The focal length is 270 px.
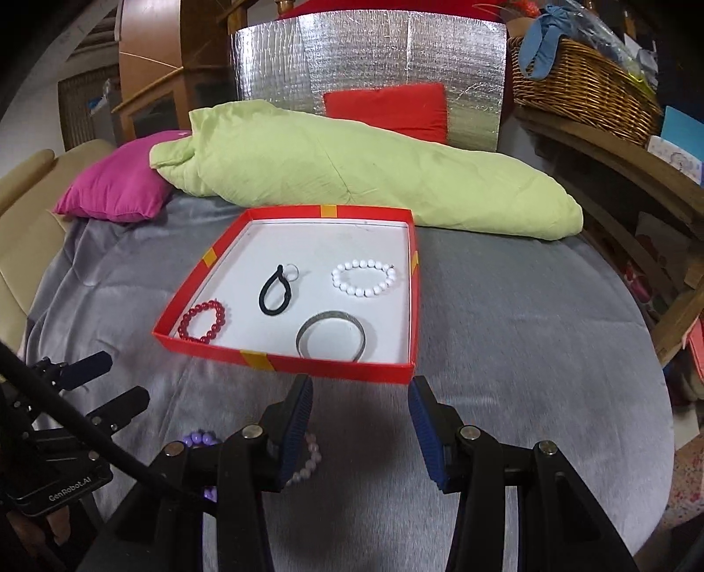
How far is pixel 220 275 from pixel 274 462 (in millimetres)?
315

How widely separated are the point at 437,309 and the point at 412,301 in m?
0.033

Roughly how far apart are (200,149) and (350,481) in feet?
1.812

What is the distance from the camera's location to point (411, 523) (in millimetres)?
139

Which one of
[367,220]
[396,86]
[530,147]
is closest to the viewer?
[367,220]

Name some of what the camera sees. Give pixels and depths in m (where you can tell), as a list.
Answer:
- white bead bracelet (363, 278)
- silver bangle (330, 337)
- pink bead bracelet (308, 462)
- wicker basket (581, 88)
- red tray (286, 363): 0.212 m
- light green duvet (352, 176): 0.377 m

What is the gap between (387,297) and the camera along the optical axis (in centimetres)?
28.3

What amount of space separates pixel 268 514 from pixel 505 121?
1.167 m

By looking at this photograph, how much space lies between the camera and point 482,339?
9.76 inches

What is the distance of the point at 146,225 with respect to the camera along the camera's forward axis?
0.499m

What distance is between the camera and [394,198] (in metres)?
0.383

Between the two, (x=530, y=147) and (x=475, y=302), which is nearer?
(x=475, y=302)

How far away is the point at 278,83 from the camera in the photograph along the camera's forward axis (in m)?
0.701

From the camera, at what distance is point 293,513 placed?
0.146m

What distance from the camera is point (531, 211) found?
0.338m

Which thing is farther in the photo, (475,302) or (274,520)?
(475,302)

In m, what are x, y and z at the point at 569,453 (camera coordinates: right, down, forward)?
(0.184, 0.124, 0.154)

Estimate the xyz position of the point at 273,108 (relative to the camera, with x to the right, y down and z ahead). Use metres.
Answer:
(-0.197, -0.480, 0.491)
